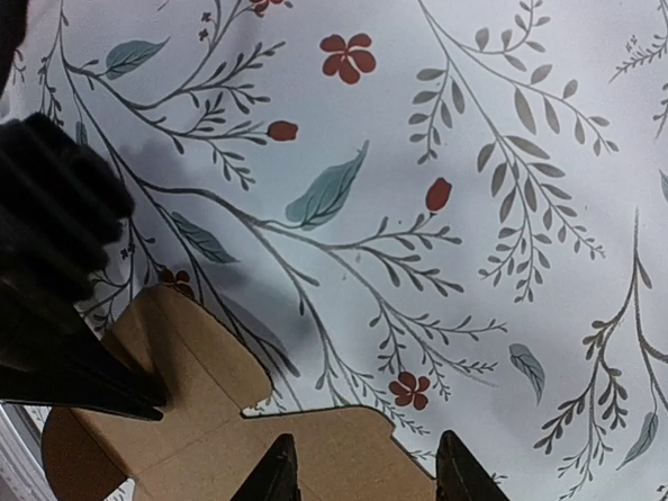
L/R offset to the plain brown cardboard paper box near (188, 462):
Left by 7.9 cm
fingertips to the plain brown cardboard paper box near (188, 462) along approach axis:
2.8 cm
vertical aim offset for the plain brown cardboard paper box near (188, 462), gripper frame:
Down by 5.8 cm
